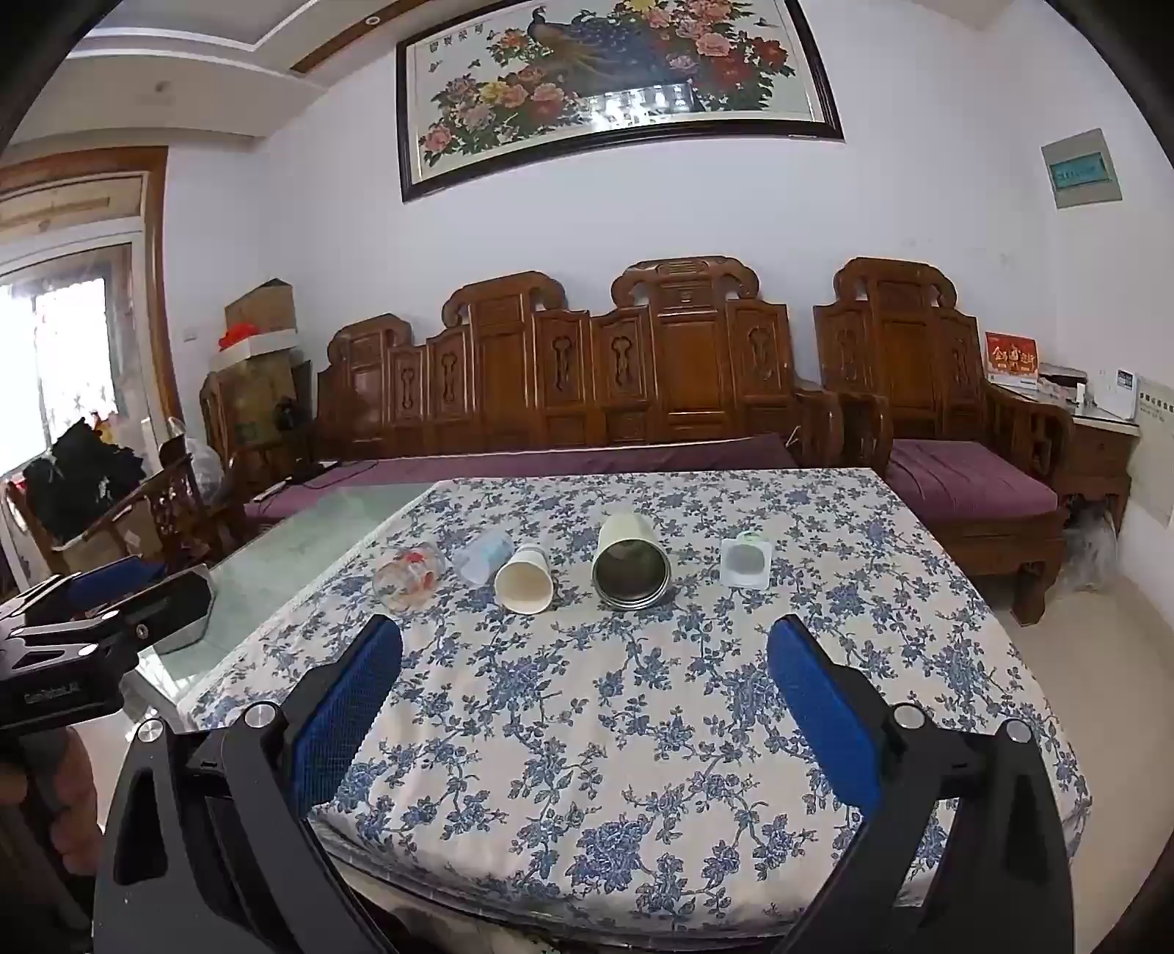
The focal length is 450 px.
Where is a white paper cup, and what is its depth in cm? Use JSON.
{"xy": [523, 584], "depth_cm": 53.2}
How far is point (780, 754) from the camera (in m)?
0.298
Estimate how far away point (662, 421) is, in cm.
153.1
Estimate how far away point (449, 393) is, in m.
1.759
